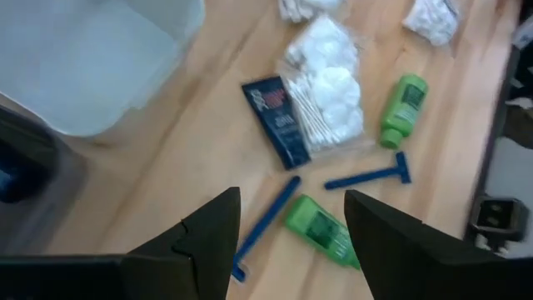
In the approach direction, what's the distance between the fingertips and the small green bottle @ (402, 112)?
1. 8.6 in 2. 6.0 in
1
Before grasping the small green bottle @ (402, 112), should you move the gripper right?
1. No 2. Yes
2
